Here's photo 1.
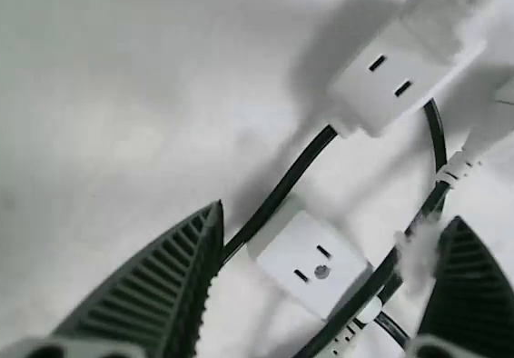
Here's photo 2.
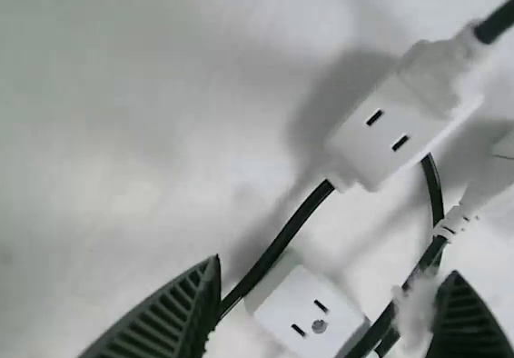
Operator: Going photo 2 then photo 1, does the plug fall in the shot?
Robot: No.
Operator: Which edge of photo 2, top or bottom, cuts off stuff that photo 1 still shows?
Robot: Bottom.
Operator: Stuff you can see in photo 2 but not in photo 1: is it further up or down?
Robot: Up.
